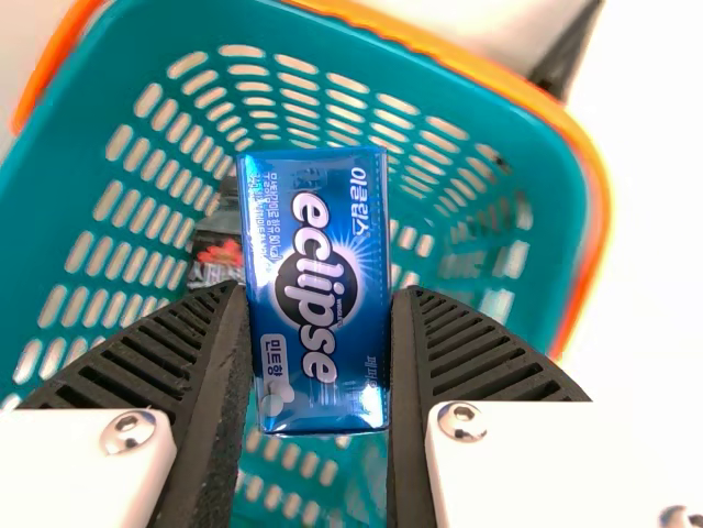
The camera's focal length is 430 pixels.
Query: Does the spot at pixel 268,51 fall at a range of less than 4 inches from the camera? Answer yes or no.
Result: no
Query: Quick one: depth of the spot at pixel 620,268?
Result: ~10.2 inches
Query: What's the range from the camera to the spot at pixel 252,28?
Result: ~8.7 inches
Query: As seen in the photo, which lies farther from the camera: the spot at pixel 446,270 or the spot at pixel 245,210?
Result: the spot at pixel 446,270
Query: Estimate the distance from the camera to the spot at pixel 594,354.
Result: ~10.0 inches
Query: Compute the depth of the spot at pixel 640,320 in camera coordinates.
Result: ~10.1 inches
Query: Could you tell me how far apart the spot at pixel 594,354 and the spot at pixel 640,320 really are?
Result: ~1.4 inches
